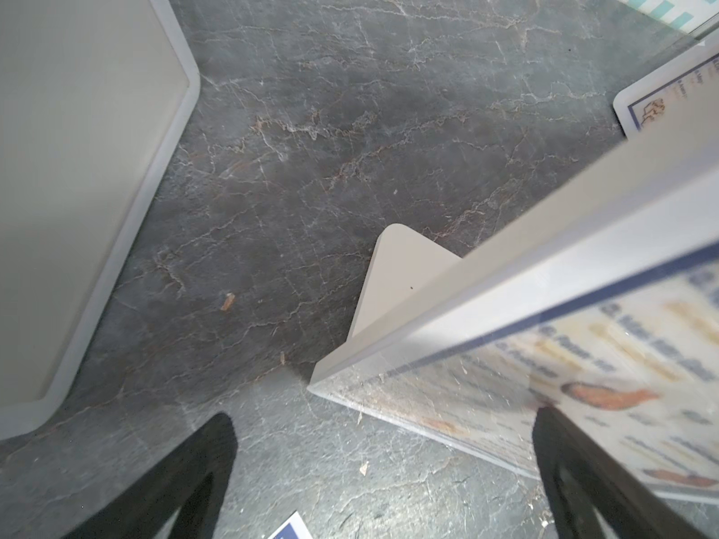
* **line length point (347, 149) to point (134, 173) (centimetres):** 11.5
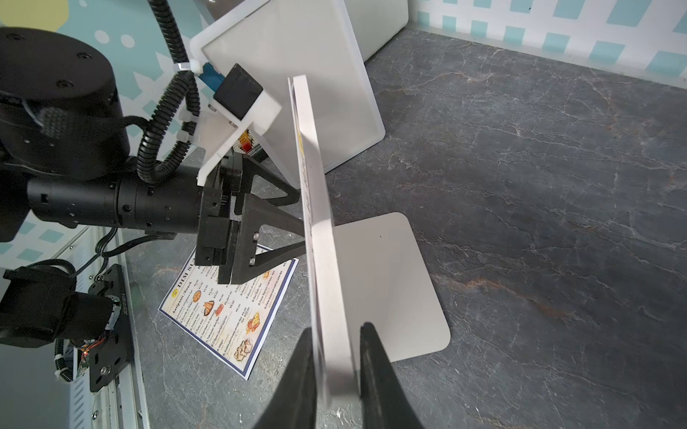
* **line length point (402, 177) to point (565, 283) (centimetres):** 19.8
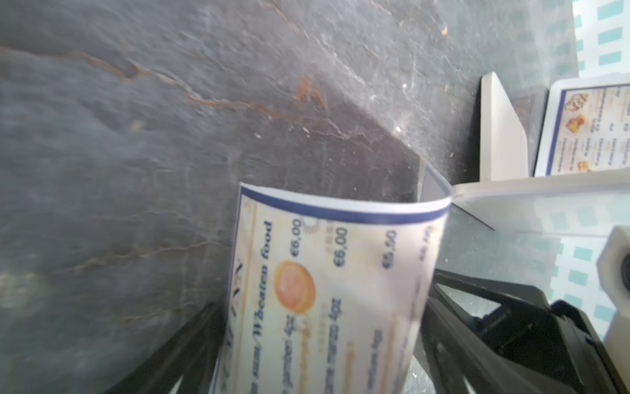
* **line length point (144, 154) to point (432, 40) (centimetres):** 18.7
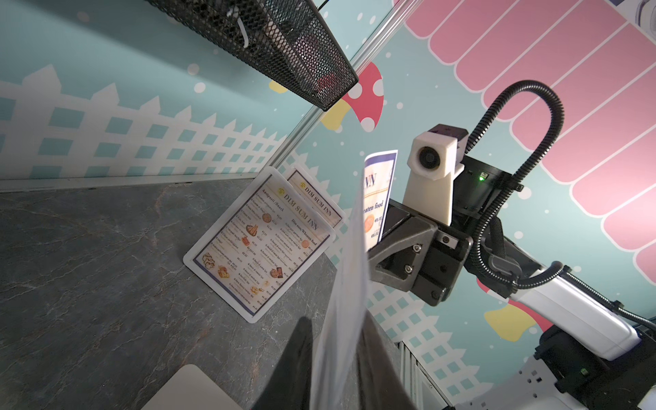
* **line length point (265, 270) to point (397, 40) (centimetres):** 70.4
